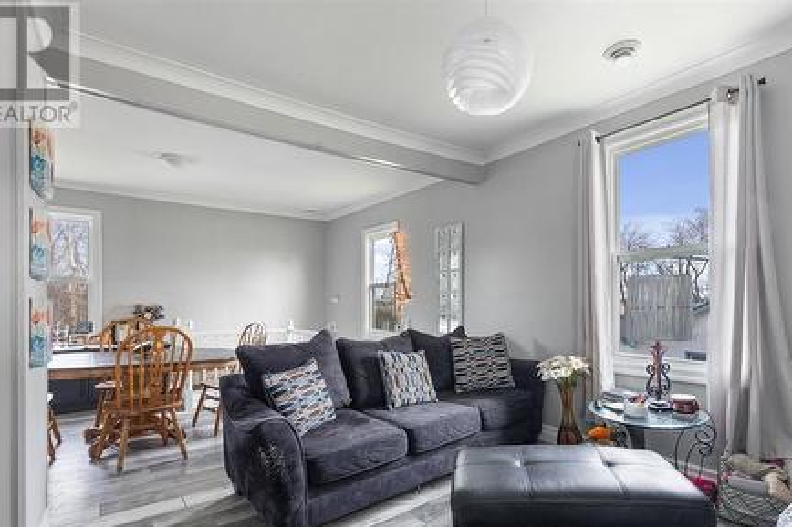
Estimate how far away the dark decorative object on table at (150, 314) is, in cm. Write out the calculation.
Opposite edges: (132, 312), (164, 313)
Real size ≈ 39.4 cm
Apparent size = √((164 - 132)² + (313 - 312)²) = 32 px
Focal length ≈ 430 px
Distance from the camera = focal length · real size / apparent size = 430 · 39.4 / 32 = 529.4 cm
